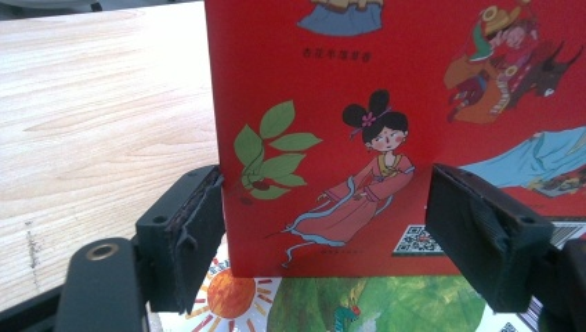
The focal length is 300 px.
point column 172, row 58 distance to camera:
29 cm
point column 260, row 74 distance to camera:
8 cm
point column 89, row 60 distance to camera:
27 cm
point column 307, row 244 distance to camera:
12 cm
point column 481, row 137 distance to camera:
9 cm
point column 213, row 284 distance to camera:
14 cm
